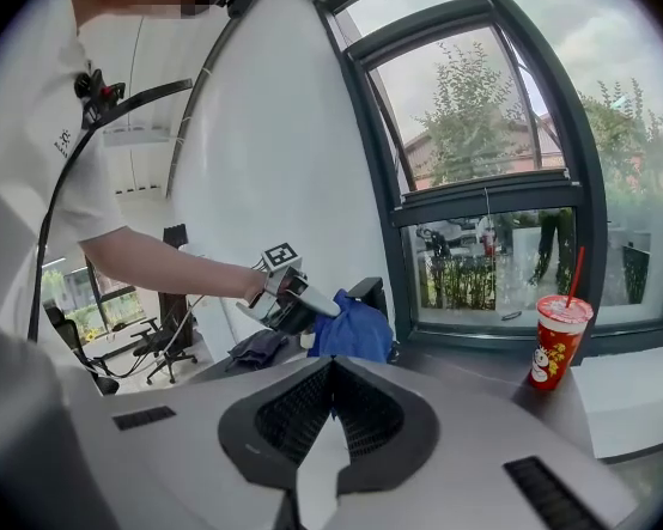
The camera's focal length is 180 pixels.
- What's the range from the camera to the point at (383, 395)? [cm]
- Relative to the camera, the point at (383, 395) sits at a depth of 6.3 centimetres.
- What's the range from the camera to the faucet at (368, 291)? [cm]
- Relative to the camera, the faucet at (368, 291) sits at a depth of 34.1 centimetres.
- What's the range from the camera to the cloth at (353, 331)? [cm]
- Relative to the camera, the cloth at (353, 331) sits at a depth of 26.9 centimetres.
